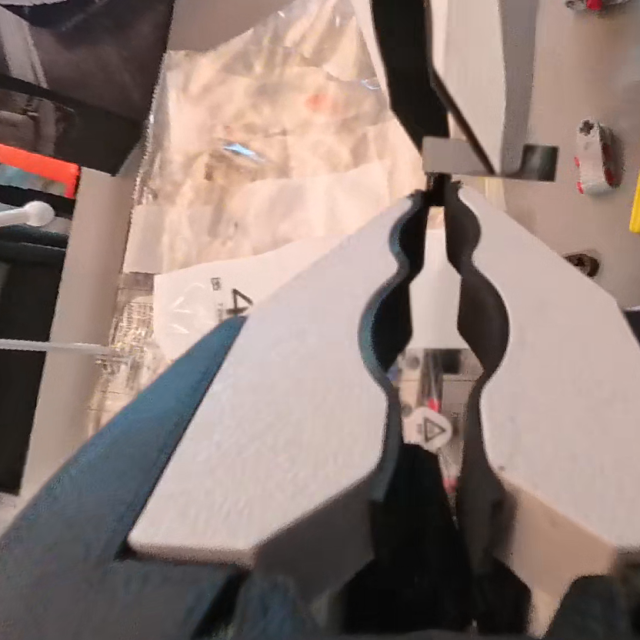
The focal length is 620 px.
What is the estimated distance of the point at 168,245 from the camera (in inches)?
12.20

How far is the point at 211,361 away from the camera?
9.1 centimetres

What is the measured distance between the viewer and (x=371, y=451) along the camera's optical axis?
0.07 metres

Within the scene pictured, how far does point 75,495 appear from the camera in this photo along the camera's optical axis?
0.253ft

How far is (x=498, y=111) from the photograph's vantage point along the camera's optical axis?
0.12m

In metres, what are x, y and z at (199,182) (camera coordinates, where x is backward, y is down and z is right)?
(-0.315, -0.069, -0.056)

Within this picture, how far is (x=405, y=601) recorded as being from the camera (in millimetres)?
150

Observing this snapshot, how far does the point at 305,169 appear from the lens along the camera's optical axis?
28.4 cm

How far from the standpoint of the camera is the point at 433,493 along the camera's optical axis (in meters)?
0.16

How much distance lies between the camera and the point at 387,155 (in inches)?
9.92

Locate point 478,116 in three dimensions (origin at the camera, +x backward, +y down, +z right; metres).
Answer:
(-0.121, -0.042, 0.033)
